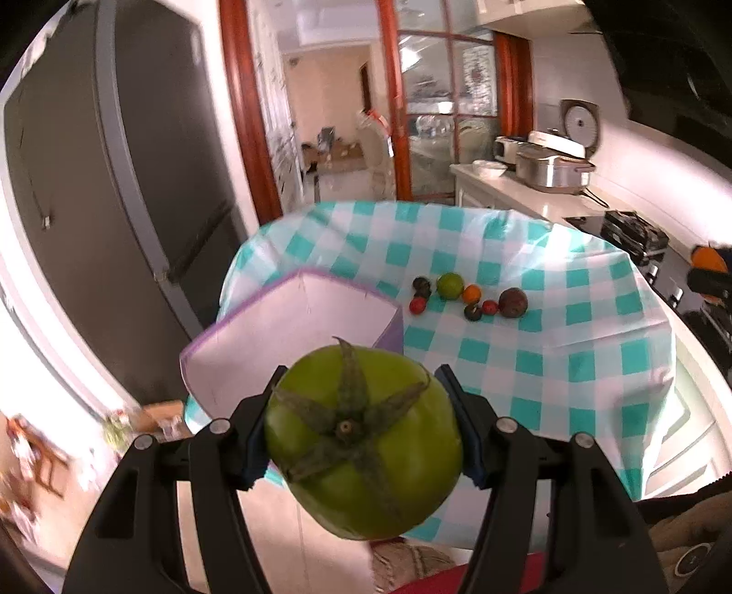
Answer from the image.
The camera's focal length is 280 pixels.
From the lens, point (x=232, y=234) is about 119.6 cm away.
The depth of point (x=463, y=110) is 126.2 cm.
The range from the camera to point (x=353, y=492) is 6.1 cm.
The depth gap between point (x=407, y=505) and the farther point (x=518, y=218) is 52.4 cm.
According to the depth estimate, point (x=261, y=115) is 111.8 cm from the camera.
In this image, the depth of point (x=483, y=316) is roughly 57.1 cm.
